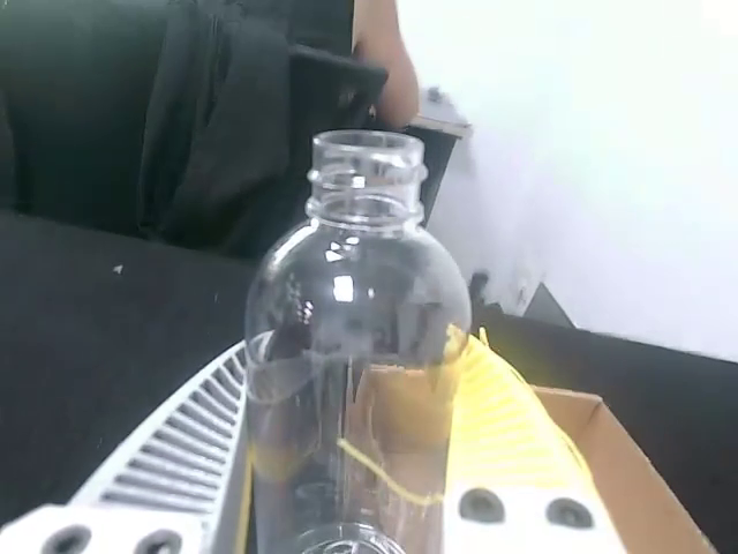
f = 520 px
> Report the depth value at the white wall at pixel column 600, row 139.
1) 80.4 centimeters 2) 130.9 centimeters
2
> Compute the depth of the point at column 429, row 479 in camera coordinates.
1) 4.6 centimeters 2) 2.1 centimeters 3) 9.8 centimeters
3
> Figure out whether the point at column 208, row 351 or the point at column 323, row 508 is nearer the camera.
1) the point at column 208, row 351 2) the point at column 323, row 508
2
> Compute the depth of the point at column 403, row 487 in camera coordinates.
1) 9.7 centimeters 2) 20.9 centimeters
1
